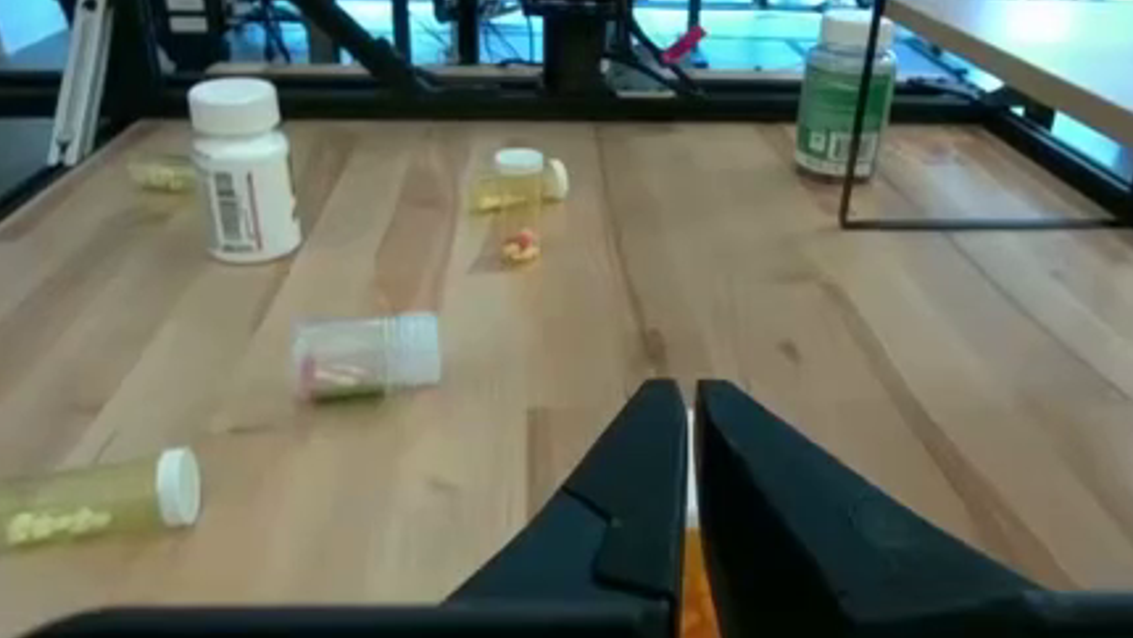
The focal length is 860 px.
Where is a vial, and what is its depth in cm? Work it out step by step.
Position in the image: (133, 496)
Endpoints: (84, 468), (96, 536)
Apparent span = sqrt((96 - 84)^2 + (536 - 468)^2) = 69 px
Physical span ≈ 2.4 cm
Distance from the camera = focal length * physical span / apparent span = 860 * 2.4 / 69 = 29.9 cm
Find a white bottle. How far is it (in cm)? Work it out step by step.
Position in the image: (238, 138)
Endpoints: (231, 80), (255, 263)
Apparent span = sqrt((255 - 231)^2 + (263 - 80)^2) = 185 px
Physical span ≈ 10.1 cm
Distance from the camera = focal length * physical span / apparent span = 860 * 10.1 / 185 = 47.0 cm
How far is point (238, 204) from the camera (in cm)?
46.5
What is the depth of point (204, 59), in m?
0.76
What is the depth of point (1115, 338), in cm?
44.2
